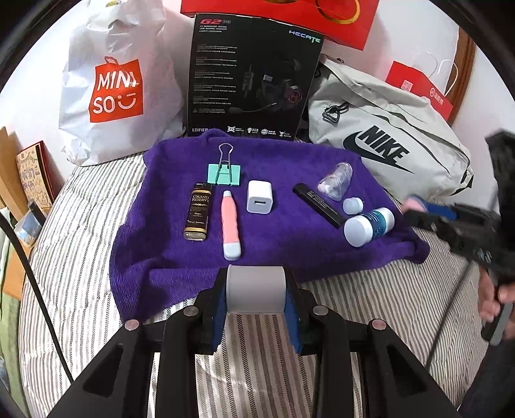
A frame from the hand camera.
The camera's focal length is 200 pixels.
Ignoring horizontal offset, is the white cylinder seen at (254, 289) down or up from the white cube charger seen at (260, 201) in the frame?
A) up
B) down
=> B
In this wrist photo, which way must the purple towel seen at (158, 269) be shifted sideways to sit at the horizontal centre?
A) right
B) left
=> A
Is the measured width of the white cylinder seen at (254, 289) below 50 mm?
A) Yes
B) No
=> A
